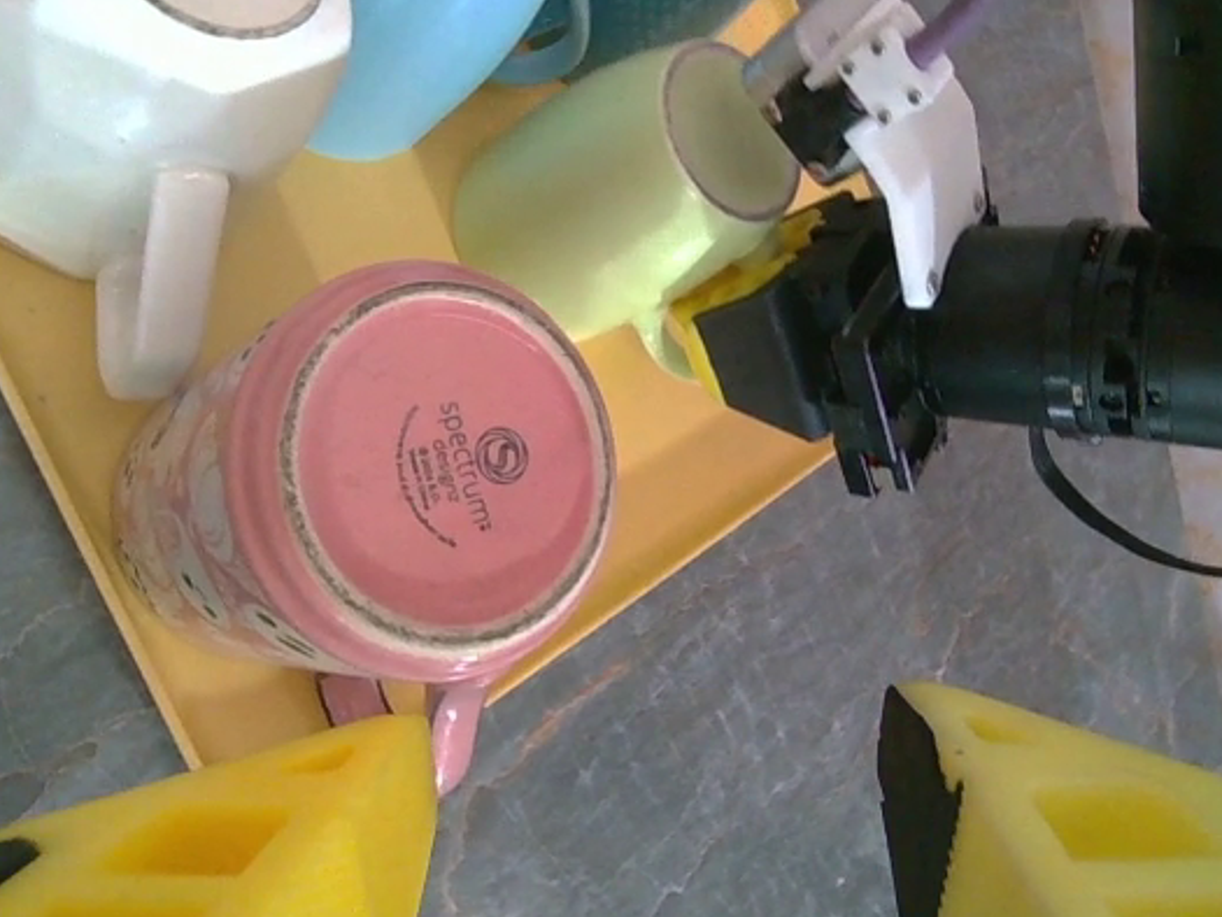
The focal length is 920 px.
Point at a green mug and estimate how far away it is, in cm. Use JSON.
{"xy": [594, 194], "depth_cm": 27.4}
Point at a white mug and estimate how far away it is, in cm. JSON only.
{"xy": [133, 19], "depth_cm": 16.4}
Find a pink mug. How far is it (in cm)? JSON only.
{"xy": [410, 473], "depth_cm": 18.0}
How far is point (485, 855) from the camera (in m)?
0.296
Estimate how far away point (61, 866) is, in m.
0.063
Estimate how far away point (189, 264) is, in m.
0.203
